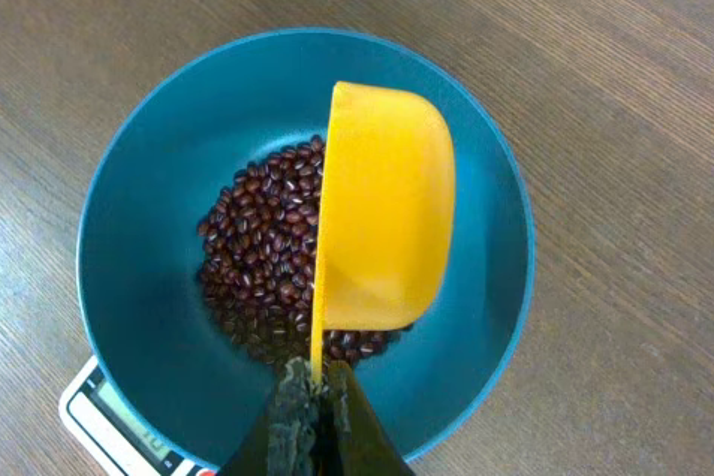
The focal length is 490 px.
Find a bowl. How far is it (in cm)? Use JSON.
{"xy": [141, 310], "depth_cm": 20.2}
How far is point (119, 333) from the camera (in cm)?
18.6
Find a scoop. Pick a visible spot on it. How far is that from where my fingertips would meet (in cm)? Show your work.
Where the fingertips would meet: pixel (322, 383), depth ≈ 9.5 cm
Scoop: pixel (389, 214), depth ≈ 10.2 cm
Ahead = object depth - fingertip depth = 10.2 - 9.5 = 0.7 cm
Right of the fingertips ≈ 1.4 cm
Down from the fingertips ≈ -3.3 cm
Total distance = √(ahead² + right² + down²) = √(0.7² + 1.4² + (-3.3)²) = 3.7 cm
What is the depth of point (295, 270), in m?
0.232
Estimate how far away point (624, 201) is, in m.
0.268
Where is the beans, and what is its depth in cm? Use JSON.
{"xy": [261, 261], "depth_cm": 23.5}
